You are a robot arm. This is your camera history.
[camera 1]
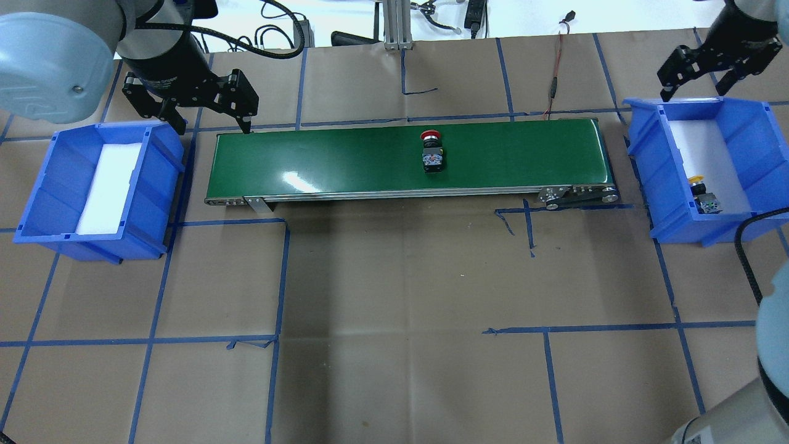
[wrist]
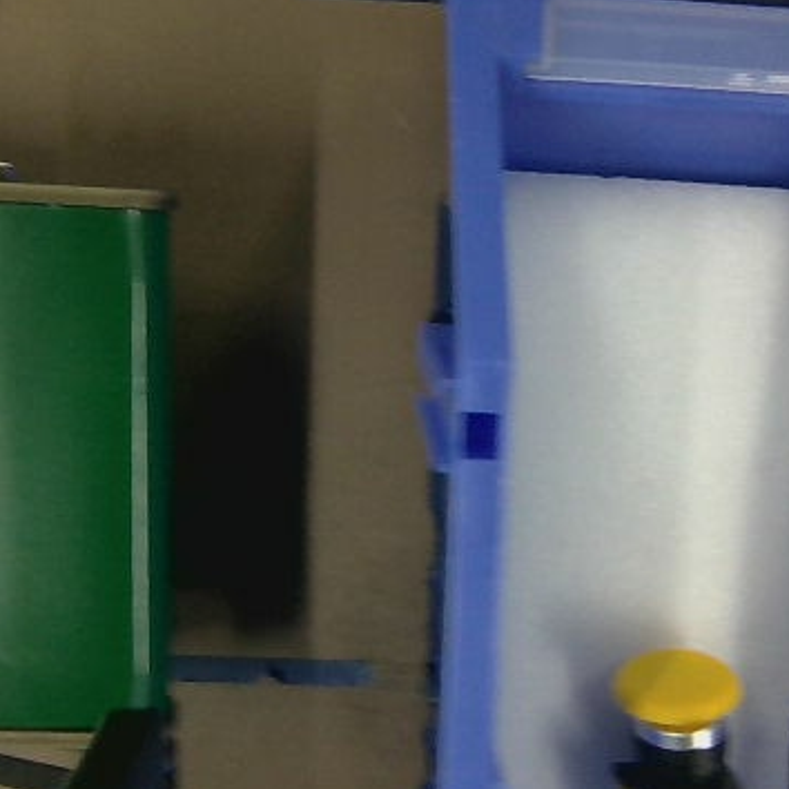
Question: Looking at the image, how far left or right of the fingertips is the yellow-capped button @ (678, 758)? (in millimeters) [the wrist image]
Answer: Right: 75 mm

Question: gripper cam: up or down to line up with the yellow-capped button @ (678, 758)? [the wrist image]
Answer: Down

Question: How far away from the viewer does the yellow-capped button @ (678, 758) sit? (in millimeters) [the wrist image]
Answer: 319 mm

